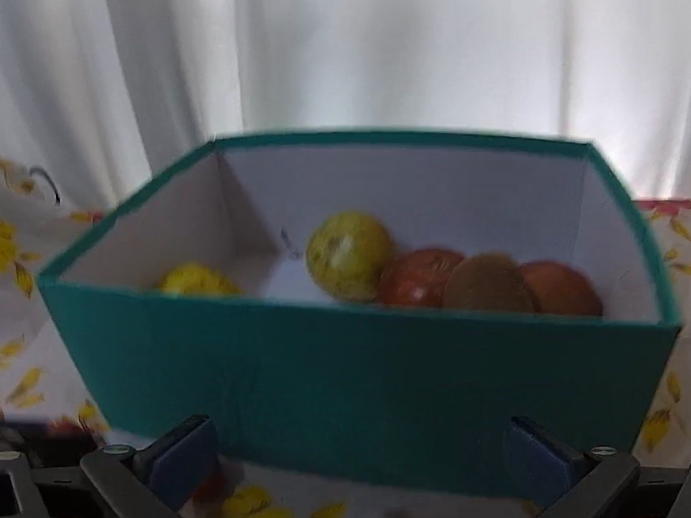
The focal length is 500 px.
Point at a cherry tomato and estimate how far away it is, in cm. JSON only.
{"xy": [414, 282], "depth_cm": 28.9}
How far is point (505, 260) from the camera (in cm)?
24.9
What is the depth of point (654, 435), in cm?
23.9
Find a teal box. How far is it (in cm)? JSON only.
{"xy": [306, 382], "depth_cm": 20.1}
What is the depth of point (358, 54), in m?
0.420
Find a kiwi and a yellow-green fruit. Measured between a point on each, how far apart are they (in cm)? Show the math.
Kiwi: pixel (485, 282), depth ~ 24.1 cm
Yellow-green fruit: pixel (350, 248), depth ~ 33.0 cm
Difference in the image plane ~ 7.2 cm
Depth difference = 33.0 - 24.1 = 8.9 cm
Straight-line distance = sqrt(difference in the image plane**2 + depth difference**2) = sqrt(7.2**2 + 8.9**2) = 11.4 cm
